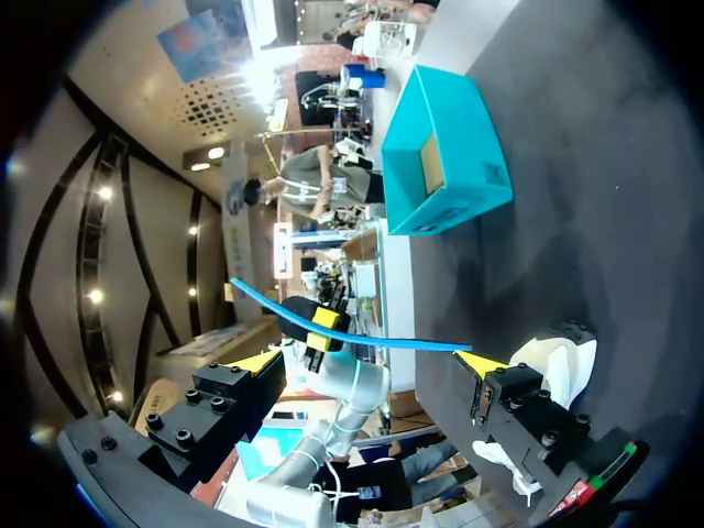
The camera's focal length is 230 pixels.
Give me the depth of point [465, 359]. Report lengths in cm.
9.5 centimeters.
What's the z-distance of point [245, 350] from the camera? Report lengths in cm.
547.7 centimeters.
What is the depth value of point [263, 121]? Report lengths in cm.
481.1 centimeters.
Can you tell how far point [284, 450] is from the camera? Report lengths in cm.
111.6 centimeters.
